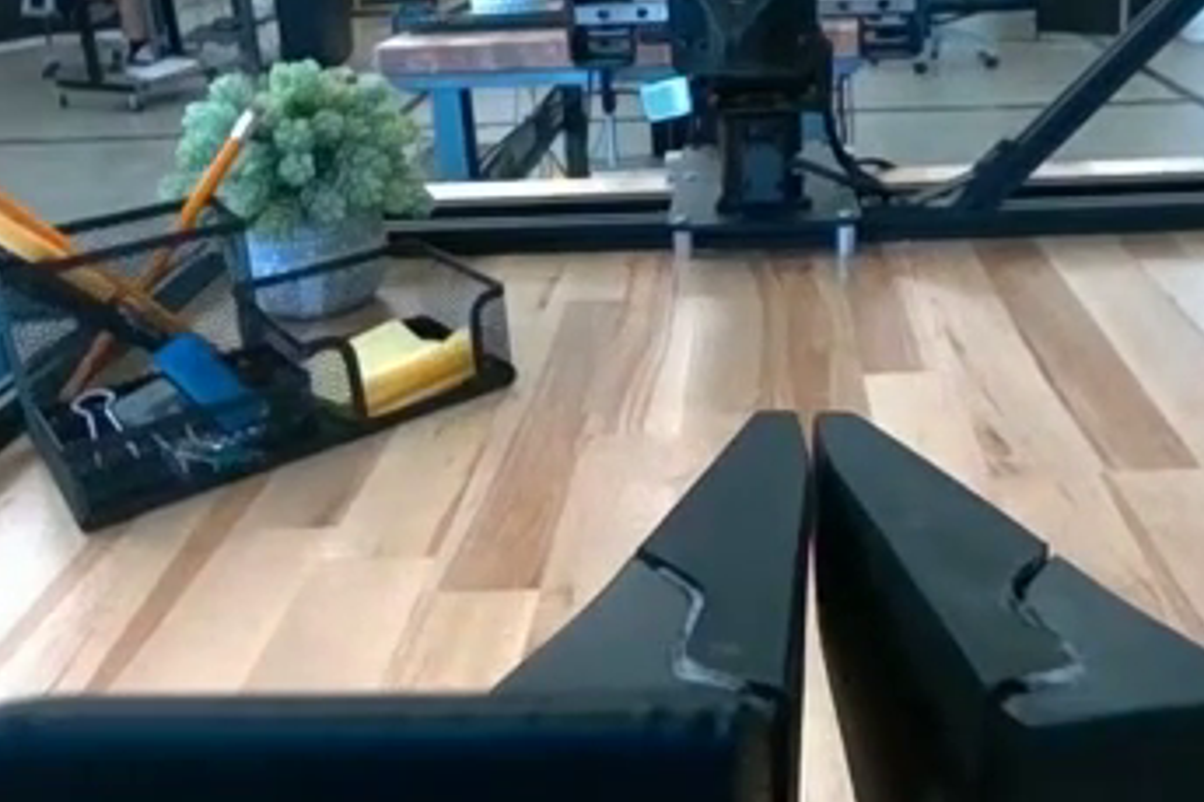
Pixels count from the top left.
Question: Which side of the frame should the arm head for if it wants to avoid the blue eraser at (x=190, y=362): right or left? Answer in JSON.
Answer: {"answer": "right"}

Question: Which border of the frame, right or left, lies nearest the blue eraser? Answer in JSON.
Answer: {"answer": "left"}

